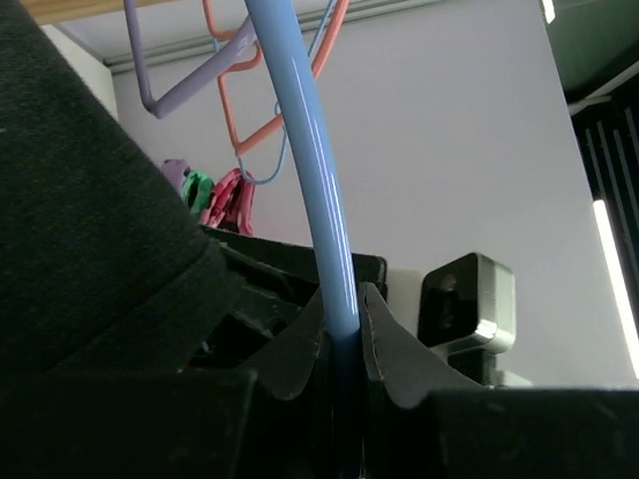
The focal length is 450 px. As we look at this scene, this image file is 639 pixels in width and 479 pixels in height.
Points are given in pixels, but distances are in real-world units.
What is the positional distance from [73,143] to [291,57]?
0.274 feet

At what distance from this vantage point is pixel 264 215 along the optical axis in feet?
3.19

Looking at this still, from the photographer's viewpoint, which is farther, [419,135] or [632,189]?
[632,189]

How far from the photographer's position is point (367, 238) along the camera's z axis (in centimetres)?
94.1

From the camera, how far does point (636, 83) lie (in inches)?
88.11

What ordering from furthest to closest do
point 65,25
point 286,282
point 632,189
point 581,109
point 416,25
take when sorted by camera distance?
point 581,109 → point 632,189 → point 416,25 → point 65,25 → point 286,282

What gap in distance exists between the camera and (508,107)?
920mm

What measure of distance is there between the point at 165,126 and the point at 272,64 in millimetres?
998

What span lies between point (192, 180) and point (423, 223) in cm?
46.9

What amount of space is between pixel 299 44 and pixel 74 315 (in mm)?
104

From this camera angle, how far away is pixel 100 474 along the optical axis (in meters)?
0.03

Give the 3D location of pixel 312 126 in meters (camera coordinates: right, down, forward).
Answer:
(-0.001, -0.022, 0.087)

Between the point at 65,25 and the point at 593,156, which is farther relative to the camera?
the point at 593,156

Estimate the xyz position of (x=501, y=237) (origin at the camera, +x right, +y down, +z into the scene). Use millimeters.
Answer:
(376, -5, 910)

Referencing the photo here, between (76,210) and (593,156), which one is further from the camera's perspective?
(593,156)

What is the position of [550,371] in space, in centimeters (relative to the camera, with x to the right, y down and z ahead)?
(47.0, 26.7, 88.8)

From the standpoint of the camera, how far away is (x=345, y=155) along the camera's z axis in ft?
3.13

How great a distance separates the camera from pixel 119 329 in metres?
0.14

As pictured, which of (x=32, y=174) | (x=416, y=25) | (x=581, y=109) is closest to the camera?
(x=32, y=174)

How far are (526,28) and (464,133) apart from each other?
0.865 ft

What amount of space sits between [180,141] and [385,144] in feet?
1.47

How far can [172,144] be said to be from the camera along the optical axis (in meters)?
1.00

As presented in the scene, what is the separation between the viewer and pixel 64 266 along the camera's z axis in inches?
5.19
